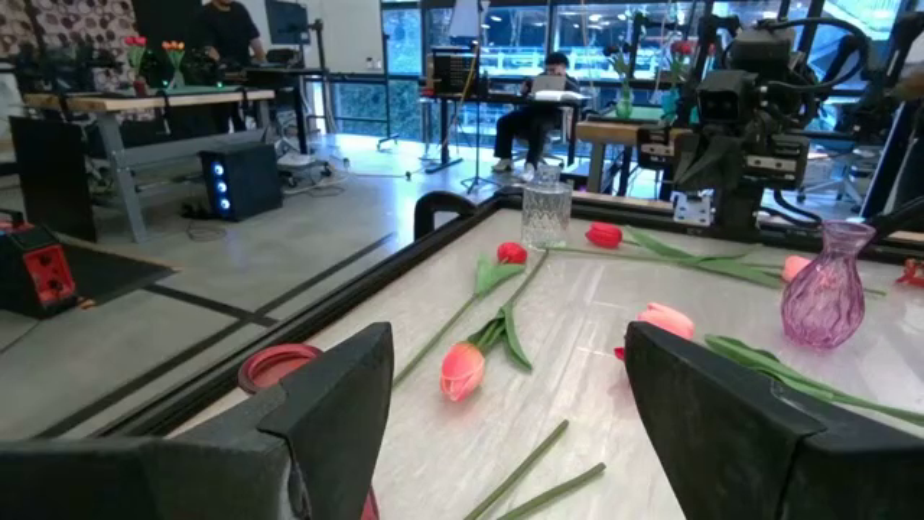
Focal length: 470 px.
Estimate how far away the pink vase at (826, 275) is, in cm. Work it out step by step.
Physical size ≈ 11.0 cm
Edge pixels: (818, 346), (833, 222)
Size in the image = √((833 - 818)² + (346 - 222)²) = 125 px
Depth = focal length × physical size / size in the image = 470 × 11.0 / 125 = 41.4 cm
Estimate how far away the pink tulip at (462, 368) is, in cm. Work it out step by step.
Physical size ≈ 4.0 cm
Edge pixels: (442, 389), (479, 351)
Size in the image = √((479 - 442)² + (389 - 351)²) = 53 px
Depth = focal length × physical size / size in the image = 470 × 4.0 / 53 = 35.5 cm
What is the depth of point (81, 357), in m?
1.82
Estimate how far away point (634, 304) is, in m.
0.49
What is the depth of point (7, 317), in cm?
209.0
